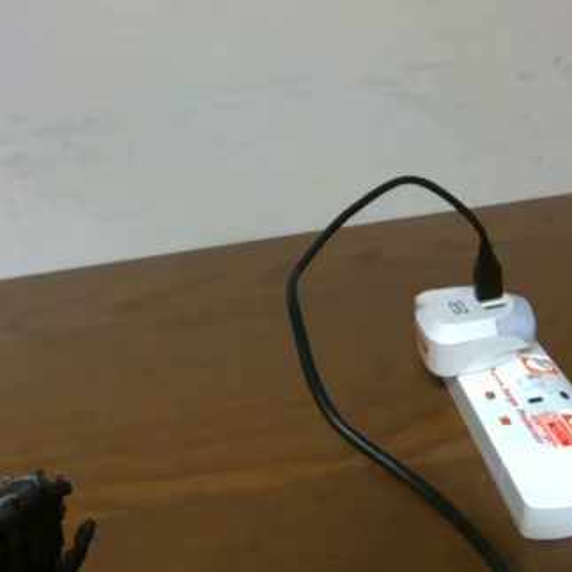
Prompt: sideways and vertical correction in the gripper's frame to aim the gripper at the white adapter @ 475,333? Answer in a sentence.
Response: The alignment correction needed for the white adapter @ 475,333 in the gripper's own frame is 81 millimeters to the right and 78 millimeters down.

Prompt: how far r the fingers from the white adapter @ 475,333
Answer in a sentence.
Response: The distance from the fingertips to the white adapter @ 475,333 is 258 millimeters.

